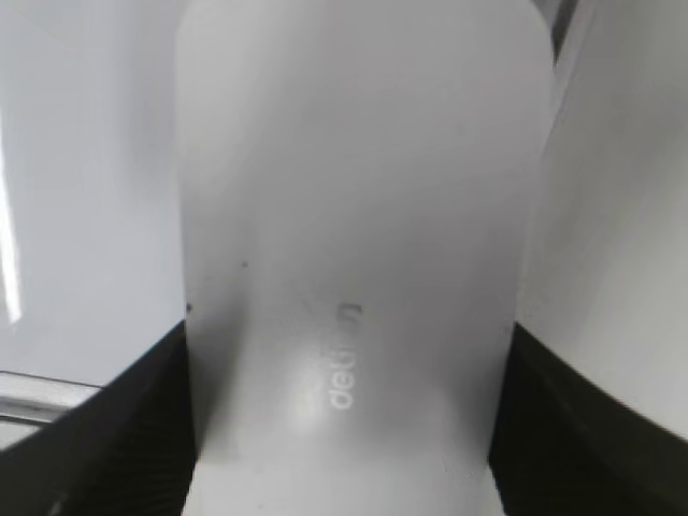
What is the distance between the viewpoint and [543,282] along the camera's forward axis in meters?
0.167

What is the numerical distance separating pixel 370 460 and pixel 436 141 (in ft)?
0.193

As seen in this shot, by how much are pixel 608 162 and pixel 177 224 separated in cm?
12.5

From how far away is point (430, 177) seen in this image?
0.090 m

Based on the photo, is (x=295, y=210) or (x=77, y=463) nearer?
(x=77, y=463)

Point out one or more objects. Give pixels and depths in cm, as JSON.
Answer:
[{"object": "eraser", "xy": [355, 214], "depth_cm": 9.0}]

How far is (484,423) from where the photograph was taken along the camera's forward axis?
102 mm

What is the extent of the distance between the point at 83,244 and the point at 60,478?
11.1 cm

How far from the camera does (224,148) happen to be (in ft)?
0.289

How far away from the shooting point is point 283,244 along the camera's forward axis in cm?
9.1

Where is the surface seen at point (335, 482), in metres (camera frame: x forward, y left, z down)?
(0.097, 0.002, 0.045)

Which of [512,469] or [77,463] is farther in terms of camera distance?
[512,469]

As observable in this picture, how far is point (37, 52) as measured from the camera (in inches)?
5.44

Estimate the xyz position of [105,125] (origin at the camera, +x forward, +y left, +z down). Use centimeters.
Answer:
(14.5, 6.6, -3.1)

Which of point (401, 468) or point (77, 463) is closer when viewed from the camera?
point (77, 463)

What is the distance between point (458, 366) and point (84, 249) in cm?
12.1

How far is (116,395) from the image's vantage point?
0.279 ft

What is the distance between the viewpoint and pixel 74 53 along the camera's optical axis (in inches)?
5.42
